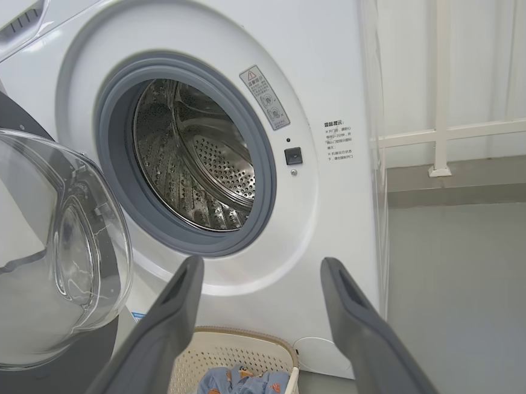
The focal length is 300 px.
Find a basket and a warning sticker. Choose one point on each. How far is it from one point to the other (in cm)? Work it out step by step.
Basket: at (222, 347), depth: about 59.8 cm
Warning sticker: at (251, 76), depth: about 35.1 cm
Offset across the image: about 43.6 cm
Depth offset = 59.8 - 35.1 = 24.7 cm
Straight-line distance = sqrt(offset across the image^2 + depth offset^2) = sqrt(43.6^2 + 24.7^2) = 50.1 cm
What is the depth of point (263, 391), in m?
0.450
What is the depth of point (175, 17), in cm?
34.7
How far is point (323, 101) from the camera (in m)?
0.321
